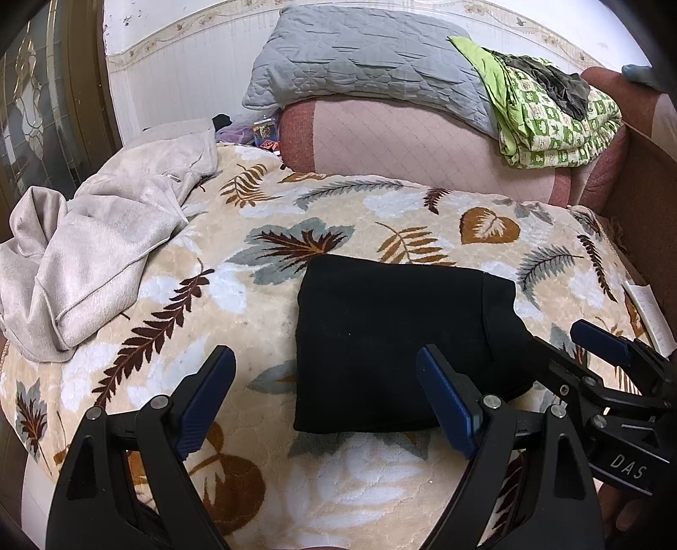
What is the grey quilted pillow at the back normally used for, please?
Resting the head
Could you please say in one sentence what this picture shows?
A folded black piece of fabric lies on a leaf-patterned cover, with gripper jaws reaching in from the bottom and right edges of the view.
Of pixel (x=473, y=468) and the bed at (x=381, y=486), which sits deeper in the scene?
The bed at (x=381, y=486)
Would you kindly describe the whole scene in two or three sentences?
The scene is an indoor room with a bed-like surface spread with a beige cover printed with brown and grey leaves, and a folded black cloth rests in the middle. A pale, crumpled blanket lies on the left, while a grey quilted pillow and a green and white patterned cloth sit on a pink cushioned piece at the back. Black gripper parts with blue pads are visible in the foreground.
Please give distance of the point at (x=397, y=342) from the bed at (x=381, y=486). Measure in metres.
About 0.113 m
